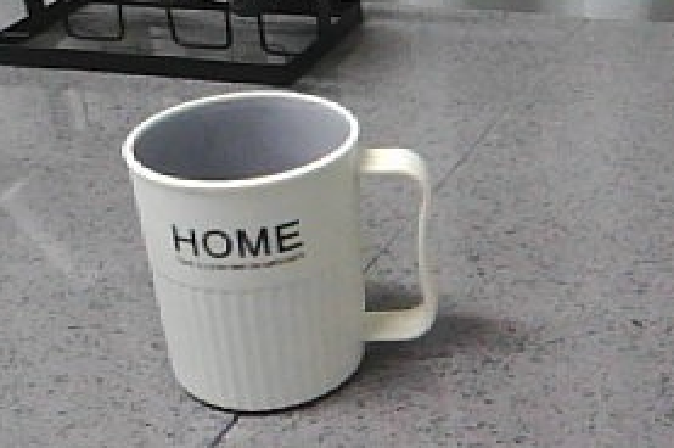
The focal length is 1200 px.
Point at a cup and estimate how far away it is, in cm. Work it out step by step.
Position in the image: (244, 325)
Edge pixels: (258, 90), (327, 392)
Span in the image = sqrt((327 - 258)**2 + (392 - 90)**2) = 310 px
Actual span ~ 11.4 cm
Depth = focal length * actual span / span in the image = 1200 * 11.4 / 310 = 44.1 cm
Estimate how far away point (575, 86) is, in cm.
69.8
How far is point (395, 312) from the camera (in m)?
0.470
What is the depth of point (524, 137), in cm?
64.1
